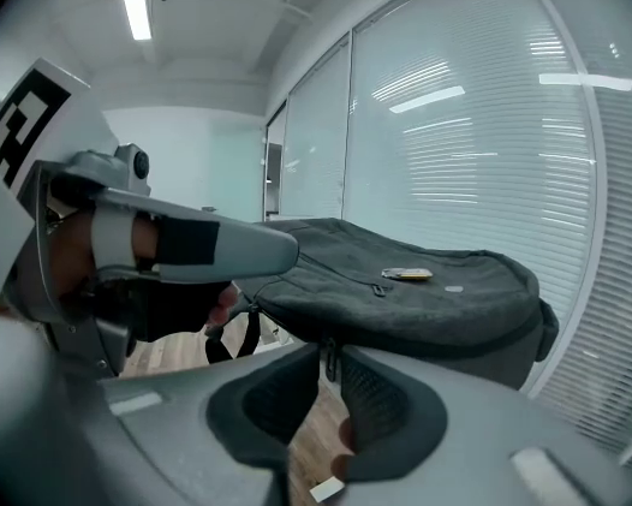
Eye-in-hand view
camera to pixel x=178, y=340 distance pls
about 123.5 cm
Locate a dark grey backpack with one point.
x=427, y=298
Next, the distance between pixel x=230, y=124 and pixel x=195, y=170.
about 89.2 cm
